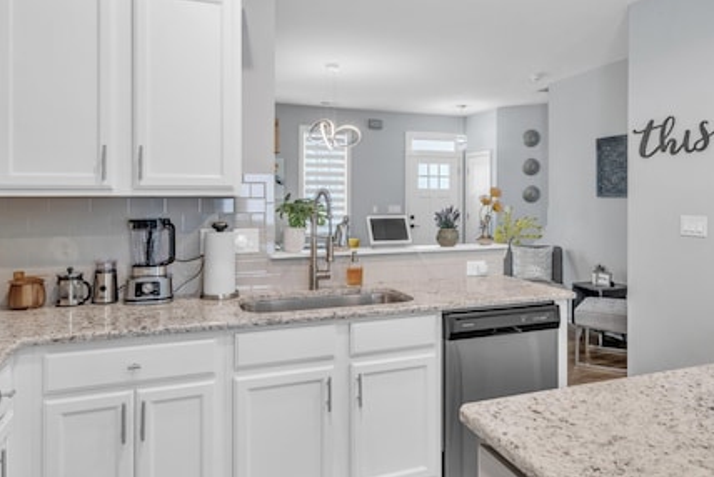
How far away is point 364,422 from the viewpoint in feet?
7.59

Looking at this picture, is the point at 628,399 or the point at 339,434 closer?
the point at 628,399

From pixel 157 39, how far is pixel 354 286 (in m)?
1.50

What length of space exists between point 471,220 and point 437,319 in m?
6.12

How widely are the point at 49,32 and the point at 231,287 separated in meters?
1.26

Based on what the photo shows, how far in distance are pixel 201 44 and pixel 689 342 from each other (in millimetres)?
3160

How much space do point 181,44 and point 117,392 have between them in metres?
1.38

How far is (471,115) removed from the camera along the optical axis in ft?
27.4

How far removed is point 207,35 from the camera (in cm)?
226

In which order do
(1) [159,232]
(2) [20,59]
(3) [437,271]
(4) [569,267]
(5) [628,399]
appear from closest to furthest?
(5) [628,399] < (2) [20,59] < (1) [159,232] < (3) [437,271] < (4) [569,267]

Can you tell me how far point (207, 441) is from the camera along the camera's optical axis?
2091 mm

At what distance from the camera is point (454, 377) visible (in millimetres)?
2445

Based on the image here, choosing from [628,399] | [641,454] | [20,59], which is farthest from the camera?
[20,59]

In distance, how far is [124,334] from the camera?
195 cm

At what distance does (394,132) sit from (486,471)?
731 cm

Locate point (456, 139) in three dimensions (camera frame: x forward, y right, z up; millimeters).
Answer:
(8459, 1607, 1604)

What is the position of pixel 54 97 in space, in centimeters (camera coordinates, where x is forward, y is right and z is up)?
(211, -116, 55)

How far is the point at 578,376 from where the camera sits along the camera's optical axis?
4.30 metres

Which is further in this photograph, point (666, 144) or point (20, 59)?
point (666, 144)

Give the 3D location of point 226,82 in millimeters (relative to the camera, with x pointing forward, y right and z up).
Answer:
(2291, -556, 670)

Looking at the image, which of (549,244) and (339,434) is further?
(549,244)

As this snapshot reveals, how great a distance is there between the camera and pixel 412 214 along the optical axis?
27.2 feet

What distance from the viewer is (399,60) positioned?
5.14 metres
